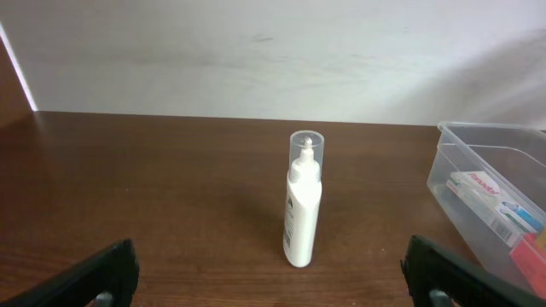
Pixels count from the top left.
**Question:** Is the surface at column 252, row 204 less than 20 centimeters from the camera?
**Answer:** No

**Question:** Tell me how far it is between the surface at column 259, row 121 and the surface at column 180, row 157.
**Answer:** Around 20.8 centimeters

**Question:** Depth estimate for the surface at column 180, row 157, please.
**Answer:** Around 47.9 centimeters

